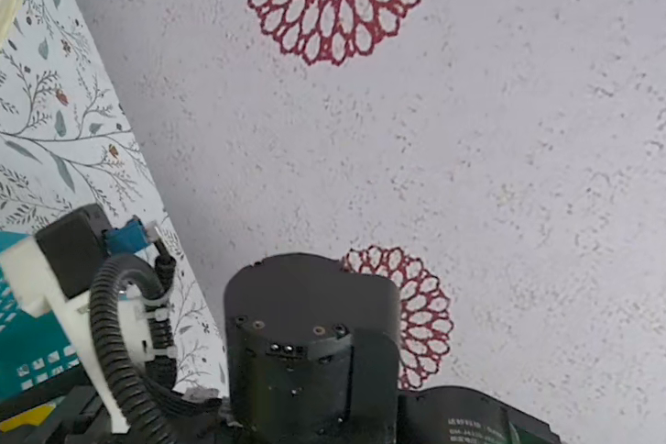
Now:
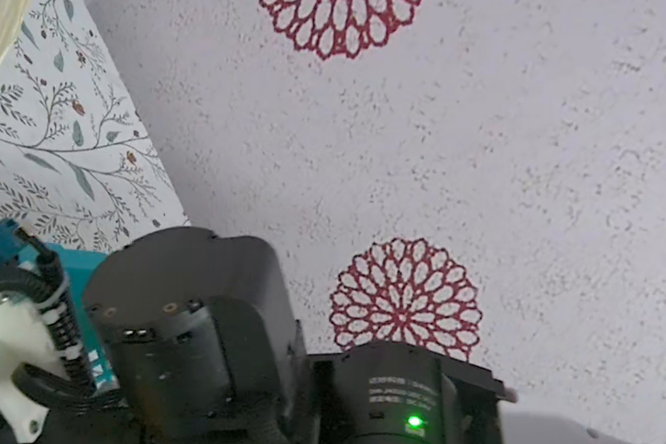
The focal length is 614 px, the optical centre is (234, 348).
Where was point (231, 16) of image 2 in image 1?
[219, 14]
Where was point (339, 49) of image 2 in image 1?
[325, 55]
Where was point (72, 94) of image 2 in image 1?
[56, 83]
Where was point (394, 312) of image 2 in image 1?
hidden
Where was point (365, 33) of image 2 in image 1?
[351, 41]
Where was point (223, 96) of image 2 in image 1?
[207, 94]
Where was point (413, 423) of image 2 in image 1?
moved
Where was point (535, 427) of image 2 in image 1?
moved
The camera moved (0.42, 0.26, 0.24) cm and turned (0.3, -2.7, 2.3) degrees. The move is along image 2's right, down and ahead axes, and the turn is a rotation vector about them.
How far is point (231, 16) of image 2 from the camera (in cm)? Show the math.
In image 1: (219, 14)
Lens distortion: small, but non-square pixels can throw off triangulation
Depth by eye ≈ 70.7 cm
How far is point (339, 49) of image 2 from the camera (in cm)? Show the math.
In image 1: (325, 55)
Lens distortion: small, but non-square pixels can throw off triangulation
Depth by eye ≈ 66.3 cm
